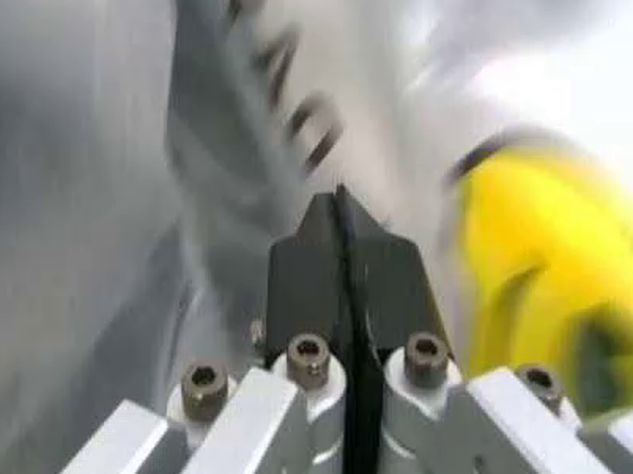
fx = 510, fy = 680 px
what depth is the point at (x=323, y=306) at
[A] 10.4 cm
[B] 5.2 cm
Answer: [A]
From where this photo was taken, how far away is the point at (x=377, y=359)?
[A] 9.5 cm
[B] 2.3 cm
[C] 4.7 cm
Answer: [A]
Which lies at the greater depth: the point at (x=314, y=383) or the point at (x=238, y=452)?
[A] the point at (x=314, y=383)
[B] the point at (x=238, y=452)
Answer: [A]
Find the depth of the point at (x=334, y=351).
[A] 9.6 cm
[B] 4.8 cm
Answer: [A]
